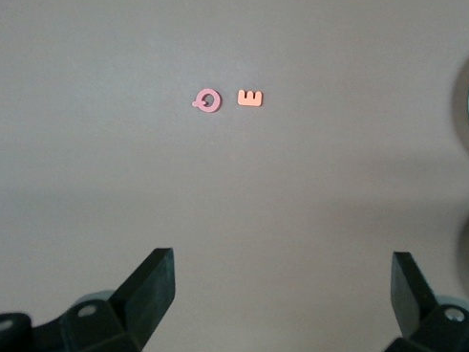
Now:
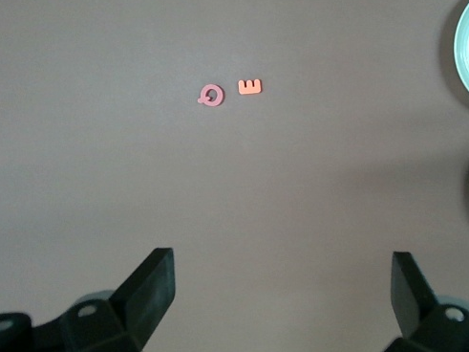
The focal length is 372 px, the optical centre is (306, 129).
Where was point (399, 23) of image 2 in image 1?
[416, 59]
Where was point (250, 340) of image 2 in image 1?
out of view
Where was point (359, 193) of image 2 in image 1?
[347, 230]
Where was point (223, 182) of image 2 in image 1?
[203, 194]
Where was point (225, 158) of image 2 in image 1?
[211, 169]
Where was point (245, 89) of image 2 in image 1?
[245, 100]
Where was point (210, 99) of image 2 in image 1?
[206, 104]
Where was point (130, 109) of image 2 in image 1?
[118, 100]
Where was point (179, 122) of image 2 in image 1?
[168, 123]
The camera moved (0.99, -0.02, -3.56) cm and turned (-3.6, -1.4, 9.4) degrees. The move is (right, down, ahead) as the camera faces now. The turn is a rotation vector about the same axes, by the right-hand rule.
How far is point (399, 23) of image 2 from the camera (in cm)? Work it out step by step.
Same point in image 1: (416, 59)
Lens distortion: small
With the camera's turn undone = (416, 59) rotated by (3.6, 1.4, -9.4) degrees = (413, 16)
Shift in x = 413 − 399 = 14 px
Pixels from centre = 413 − 306 = 107 px
Depth = (focal length × move right − pixels from centre × move ahead) ÷ shift = (372 × 0.99 − 107 × (-3.56)) ÷ 14 = (368.28 − (-380.92)) ÷ 14 = 749.2 ÷ 14 = 53.5 cm
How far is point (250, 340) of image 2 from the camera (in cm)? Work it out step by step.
Same point in image 1: out of view, so can't triangulate
Estimated depth ≈ 59.3 cm
